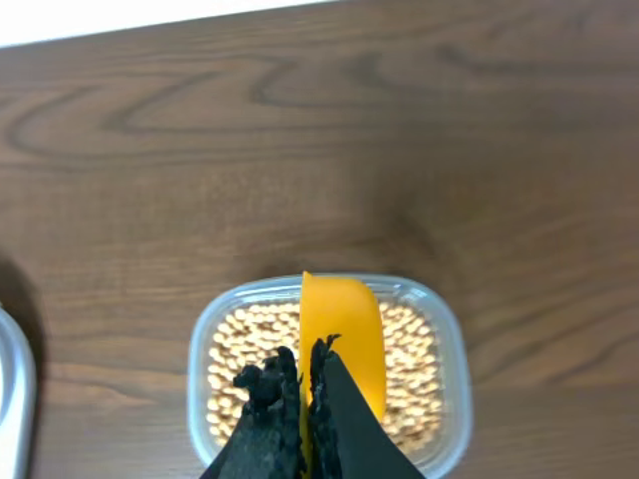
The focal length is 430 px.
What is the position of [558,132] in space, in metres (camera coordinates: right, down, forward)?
(0.195, -0.088, 0.363)

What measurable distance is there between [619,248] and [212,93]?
13.96 inches

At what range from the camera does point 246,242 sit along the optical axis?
1.146 ft

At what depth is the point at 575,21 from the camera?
1.282ft

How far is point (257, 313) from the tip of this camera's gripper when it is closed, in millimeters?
190

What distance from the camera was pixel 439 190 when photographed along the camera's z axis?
1.159ft

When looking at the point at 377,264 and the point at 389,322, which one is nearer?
the point at 389,322

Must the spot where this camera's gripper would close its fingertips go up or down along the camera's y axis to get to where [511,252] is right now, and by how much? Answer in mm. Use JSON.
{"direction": "up", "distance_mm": 25}

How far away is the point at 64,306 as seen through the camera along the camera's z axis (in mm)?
343

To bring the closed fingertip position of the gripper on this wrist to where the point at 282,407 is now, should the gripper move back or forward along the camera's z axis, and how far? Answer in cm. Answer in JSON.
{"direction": "back", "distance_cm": 2.0}

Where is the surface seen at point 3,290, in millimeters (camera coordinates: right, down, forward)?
(-269, 44, 349)

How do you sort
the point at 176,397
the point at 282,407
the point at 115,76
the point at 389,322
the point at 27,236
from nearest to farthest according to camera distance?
the point at 282,407
the point at 389,322
the point at 176,397
the point at 27,236
the point at 115,76

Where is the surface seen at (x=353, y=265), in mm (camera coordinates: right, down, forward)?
(26, 20, 340)

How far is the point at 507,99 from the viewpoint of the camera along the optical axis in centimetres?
37.3

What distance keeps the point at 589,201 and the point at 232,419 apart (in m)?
0.31

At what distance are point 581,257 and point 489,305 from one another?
7.9cm

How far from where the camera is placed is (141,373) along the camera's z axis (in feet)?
1.07

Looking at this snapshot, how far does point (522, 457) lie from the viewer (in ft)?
0.98

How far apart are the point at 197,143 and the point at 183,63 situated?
87mm

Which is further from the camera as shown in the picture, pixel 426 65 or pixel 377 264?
pixel 426 65

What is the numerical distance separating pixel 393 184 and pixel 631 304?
19.1cm

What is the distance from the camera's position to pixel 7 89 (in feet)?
1.32

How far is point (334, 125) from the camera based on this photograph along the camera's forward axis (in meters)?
0.37

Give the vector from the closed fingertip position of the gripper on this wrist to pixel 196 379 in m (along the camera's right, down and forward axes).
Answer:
(-0.068, 0.050, 0.160)

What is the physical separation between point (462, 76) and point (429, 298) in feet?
0.72

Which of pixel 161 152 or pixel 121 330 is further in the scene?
pixel 161 152

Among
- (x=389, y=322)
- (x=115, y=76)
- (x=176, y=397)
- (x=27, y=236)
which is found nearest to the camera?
(x=389, y=322)
